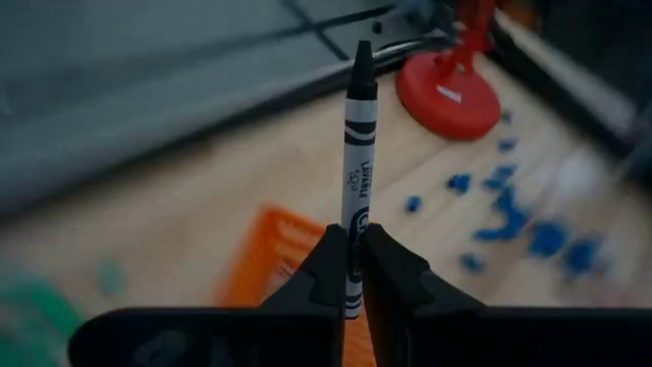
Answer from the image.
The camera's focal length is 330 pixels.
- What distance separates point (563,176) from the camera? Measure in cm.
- 44.5 centimeters
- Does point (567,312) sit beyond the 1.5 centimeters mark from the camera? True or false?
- true
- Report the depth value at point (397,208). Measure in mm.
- 338 millimeters
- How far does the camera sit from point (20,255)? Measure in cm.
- 22.4 centimeters
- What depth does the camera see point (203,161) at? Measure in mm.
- 303 millimeters
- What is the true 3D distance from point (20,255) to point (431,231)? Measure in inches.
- 13.2 inches
